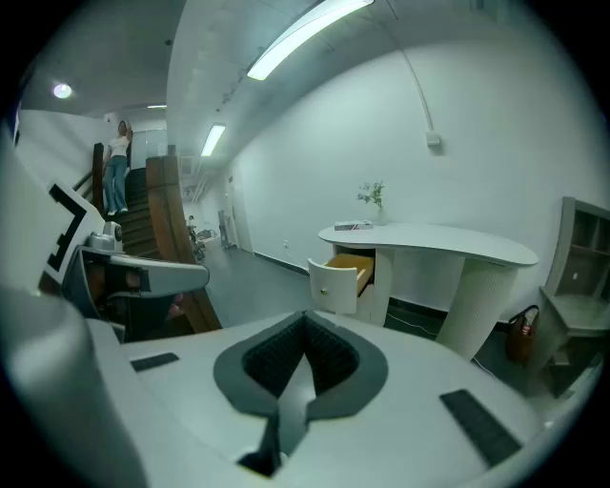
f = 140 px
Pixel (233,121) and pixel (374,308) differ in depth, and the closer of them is pixel (374,308).
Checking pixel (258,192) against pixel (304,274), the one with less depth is pixel (304,274).
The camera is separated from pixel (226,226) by 3.74m.
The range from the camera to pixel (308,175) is 1.46m.
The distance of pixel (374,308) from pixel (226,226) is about 4.04m.
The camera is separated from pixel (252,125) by 1.94m.
